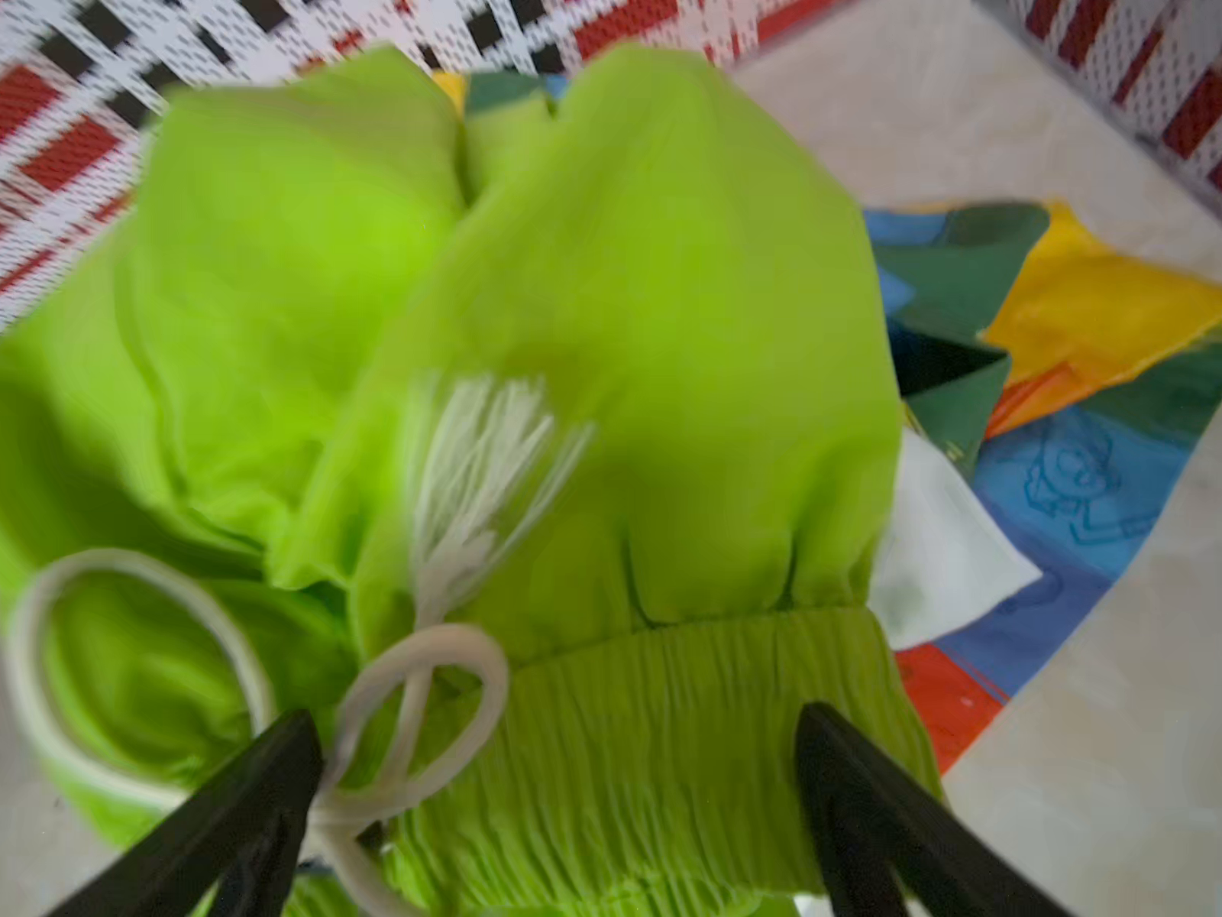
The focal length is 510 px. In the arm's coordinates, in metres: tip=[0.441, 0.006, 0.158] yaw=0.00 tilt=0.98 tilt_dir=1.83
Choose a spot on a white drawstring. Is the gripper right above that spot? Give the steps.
White drawstring: pixel (495, 428)
Going straight down, the gripper lands at: (581, 739)
Error right in the image ≈ 0.000 m
Error up in the image ≈ 0.046 m
Image right, in the arm's axes = (cos(yaw), sin(yaw)) = (cos(0.00), sin(0.00)) = (1.000, 0.000)
Image up, in the arm's axes = (-sin(yaw), cos(yaw)) = (0.000, 1.000)
Move = error right · image right + error up · image up = 0.000 · (1.000, 0.000) + 0.046 · (0.000, 1.000) = (0.000, 0.046) m
Target = tip + move = (0.441, 0.006) + (0.000, 0.046) = (0.441, 0.052) m
Distance to move = √(0.000² + 0.046²) = 0.046 m
Lined up (within 0.02 m)? 0.046 ≥ 0.02, so no
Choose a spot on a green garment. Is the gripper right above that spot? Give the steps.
Green garment: pixel (357, 250)
Going straight down, the gripper lands at: (581, 739)
Error right in the image ≈ -0.032 m
Error up in the image ≈ 0.089 m
Image right, in the arm's axes = (cos(yaw), sin(yaw)) = (cos(0.00), sin(0.00)) = (1.000, 0.000)
Image up, in the arm's axes = (-sin(yaw), cos(yaw)) = (0.000, 1.000)
Move = error right · image right + error up · image up = -0.032 · (1.000, 0.000) + 0.089 · (0.000, 1.000) = (-0.032, 0.089) m
Target = tip + move = (0.441, 0.006) + (-0.032, 0.089) = (0.409, 0.095) m
Distance to move = √((-0.032)² + 0.089²) = 0.095 m
Lined up (within 0.02 m)? 0.095 ≥ 0.02, so no
